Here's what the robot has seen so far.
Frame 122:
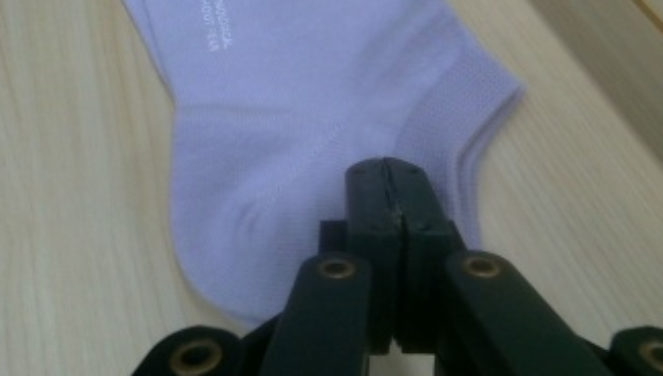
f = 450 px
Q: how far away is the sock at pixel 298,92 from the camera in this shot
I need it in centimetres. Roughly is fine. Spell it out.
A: twelve centimetres
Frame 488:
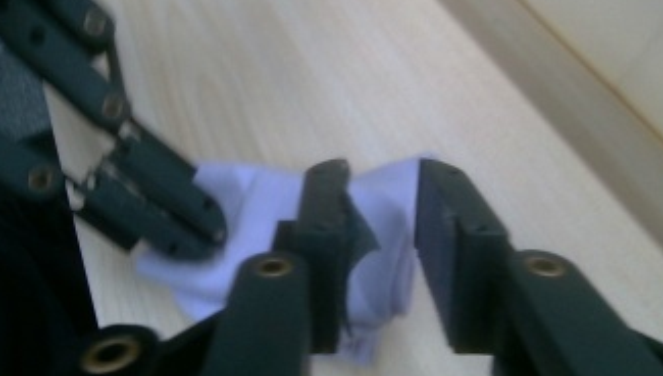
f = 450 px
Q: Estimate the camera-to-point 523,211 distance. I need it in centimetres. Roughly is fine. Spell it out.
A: sixteen centimetres
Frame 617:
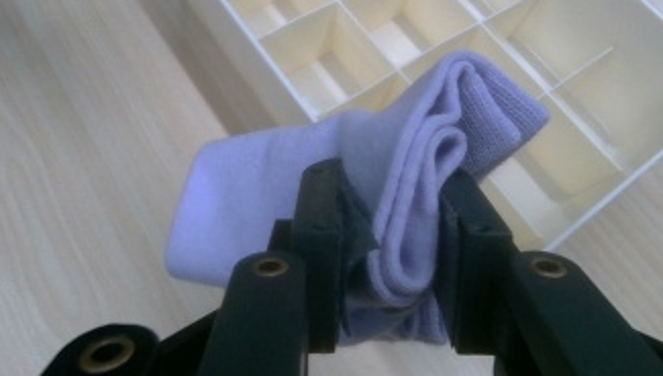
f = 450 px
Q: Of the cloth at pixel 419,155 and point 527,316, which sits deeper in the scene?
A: the cloth at pixel 419,155
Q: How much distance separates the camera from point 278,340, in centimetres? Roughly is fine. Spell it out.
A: five centimetres
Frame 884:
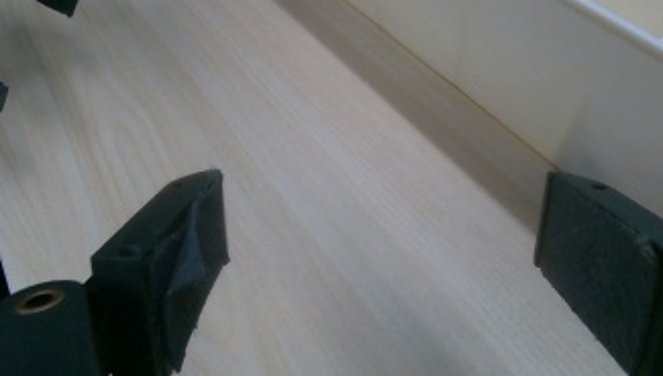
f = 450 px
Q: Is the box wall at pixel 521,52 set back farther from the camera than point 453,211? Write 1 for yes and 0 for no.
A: 0
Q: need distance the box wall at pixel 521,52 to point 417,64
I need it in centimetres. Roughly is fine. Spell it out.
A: seven centimetres
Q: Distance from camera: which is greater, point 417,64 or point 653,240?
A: point 417,64
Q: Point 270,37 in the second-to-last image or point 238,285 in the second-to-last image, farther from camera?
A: point 270,37 in the second-to-last image
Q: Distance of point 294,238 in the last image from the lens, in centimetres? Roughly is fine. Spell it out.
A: eighteen centimetres
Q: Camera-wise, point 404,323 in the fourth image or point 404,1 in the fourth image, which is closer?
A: point 404,323 in the fourth image
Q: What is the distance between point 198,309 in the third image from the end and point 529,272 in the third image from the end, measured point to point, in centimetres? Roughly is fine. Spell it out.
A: nine centimetres
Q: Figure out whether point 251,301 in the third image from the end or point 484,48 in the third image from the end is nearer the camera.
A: point 251,301 in the third image from the end
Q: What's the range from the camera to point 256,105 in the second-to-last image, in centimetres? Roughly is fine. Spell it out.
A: twenty-eight centimetres
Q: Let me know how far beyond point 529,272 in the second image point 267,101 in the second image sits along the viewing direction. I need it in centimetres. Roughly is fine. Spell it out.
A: twelve centimetres
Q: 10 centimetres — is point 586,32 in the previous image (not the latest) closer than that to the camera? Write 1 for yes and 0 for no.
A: 0
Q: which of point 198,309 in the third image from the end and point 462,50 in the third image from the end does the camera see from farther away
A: point 462,50 in the third image from the end
